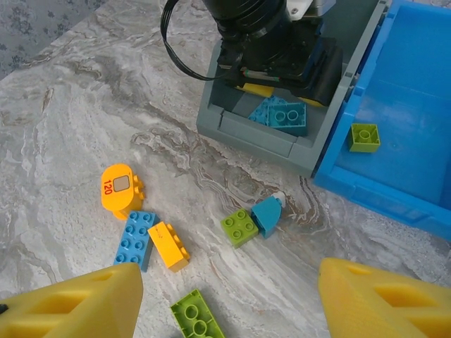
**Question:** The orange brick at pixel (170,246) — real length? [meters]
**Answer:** 0.05

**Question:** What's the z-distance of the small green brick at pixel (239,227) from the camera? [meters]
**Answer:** 0.30

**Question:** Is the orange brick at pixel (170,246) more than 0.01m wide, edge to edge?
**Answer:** Yes

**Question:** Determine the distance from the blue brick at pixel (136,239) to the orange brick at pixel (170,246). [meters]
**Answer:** 0.05

